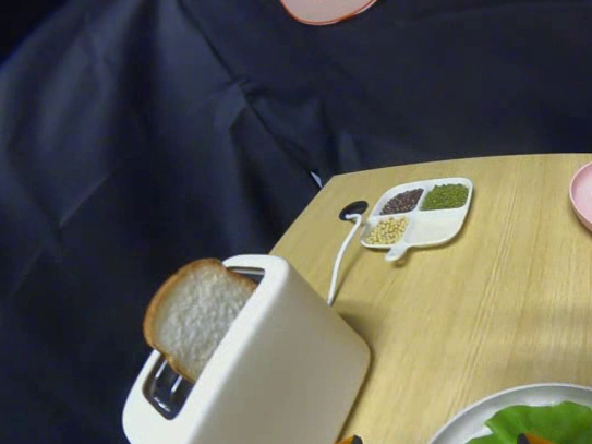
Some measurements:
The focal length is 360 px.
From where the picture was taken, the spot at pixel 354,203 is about 0.687 m away.
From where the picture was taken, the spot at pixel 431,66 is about 0.621 m away.
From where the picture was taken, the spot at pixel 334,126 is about 0.938 m away.
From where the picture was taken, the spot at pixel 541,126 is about 0.538 m away.
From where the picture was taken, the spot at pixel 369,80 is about 0.751 m away.
